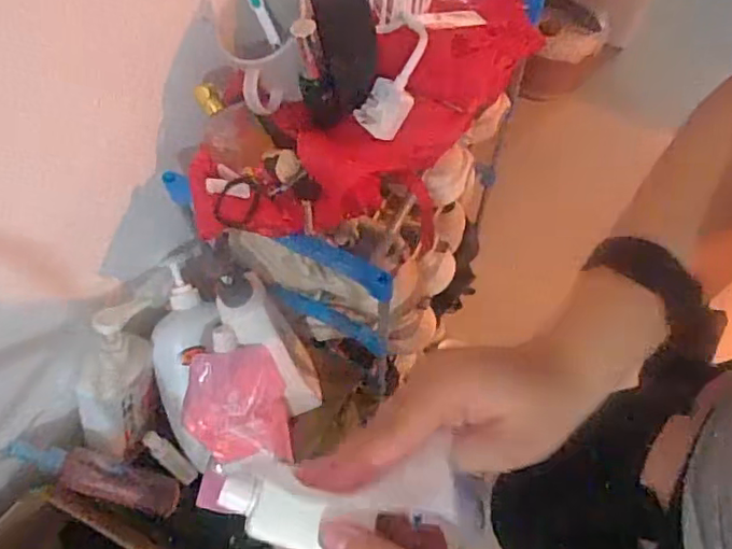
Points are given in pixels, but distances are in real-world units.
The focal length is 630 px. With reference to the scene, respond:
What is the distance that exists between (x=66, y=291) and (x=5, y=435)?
17.3 cm

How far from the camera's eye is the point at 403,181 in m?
0.61

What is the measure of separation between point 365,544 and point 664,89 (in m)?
2.05

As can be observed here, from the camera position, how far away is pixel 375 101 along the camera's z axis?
0.58m

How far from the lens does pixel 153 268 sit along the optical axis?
2.474 ft

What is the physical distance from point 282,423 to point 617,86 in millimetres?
1634

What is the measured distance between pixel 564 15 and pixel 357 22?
4.028 feet

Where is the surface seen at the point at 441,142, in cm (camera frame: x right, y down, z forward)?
(7.3, -12.7, 60.6)

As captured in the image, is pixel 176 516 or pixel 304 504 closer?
pixel 304 504

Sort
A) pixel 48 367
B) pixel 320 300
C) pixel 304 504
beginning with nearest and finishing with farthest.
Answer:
pixel 304 504
pixel 48 367
pixel 320 300

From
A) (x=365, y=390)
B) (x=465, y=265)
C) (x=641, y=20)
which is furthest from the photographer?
(x=641, y=20)

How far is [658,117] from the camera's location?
1.98m

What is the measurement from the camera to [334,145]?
603 mm

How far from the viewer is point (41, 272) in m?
0.58

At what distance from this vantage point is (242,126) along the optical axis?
2.070 feet

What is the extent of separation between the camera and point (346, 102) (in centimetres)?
61.0

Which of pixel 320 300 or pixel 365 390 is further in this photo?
pixel 365 390

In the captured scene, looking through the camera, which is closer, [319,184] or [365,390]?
[319,184]

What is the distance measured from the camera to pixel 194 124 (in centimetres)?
69.7

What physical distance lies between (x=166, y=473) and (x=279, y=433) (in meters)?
0.14

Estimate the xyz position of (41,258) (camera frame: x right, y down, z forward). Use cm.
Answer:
(-29.9, -1.4, 58.2)

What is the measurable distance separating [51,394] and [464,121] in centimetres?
52.4

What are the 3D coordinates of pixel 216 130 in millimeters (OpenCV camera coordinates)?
(-148, -143, 628)
